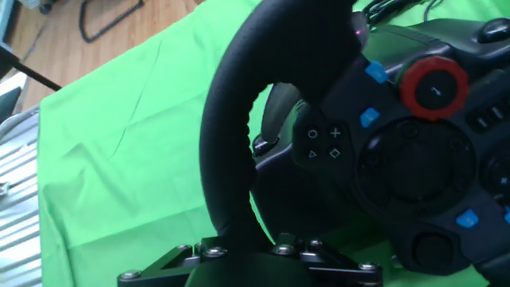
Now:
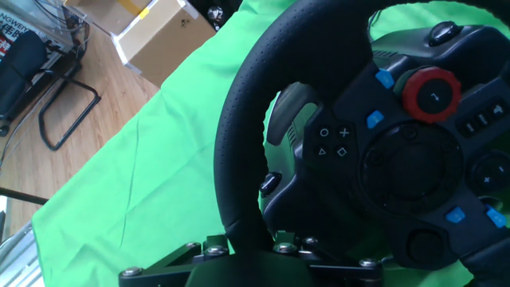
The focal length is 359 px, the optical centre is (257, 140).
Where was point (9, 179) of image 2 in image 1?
[40, 58]
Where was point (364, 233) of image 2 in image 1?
[340, 224]
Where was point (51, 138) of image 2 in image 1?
[87, 29]
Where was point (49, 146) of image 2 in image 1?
[83, 37]
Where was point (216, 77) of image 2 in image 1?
hidden
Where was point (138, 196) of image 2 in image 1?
[142, 113]
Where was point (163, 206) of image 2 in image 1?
[162, 130]
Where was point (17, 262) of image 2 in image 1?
[18, 138]
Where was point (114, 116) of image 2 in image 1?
[151, 26]
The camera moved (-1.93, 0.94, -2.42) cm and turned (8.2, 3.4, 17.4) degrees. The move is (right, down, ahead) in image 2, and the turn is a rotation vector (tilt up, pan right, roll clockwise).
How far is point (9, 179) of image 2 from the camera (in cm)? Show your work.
Match in image 1: (40, 58)
Lens distortion: small
Corrected for the turn = (40, 58) rotated by (-8.2, -3.4, -17.4) degrees = (5, 181)
Disparity in x = 5 - 9 = -4 px, too small to triangulate
Estimated depth ≈ 287.6 cm
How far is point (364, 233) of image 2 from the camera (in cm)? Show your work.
Match in image 1: (340, 224)
Lens distortion: small
Corrected for the turn = (340, 224) rotated by (-8.2, -3.4, -17.4) degrees = (351, 251)
Disparity in y = 251 - 233 = 18 px
Pixels from centre = 251 - 140 = 111 px
Depth = (focal length × move down - pixels from centre × move ahead) / disparity = (359 × 0.94 - 111 × (-2.42)) / 18 = (337.46 - (-268.62)) / 18 = 606.08 / 18 = 33.7 cm
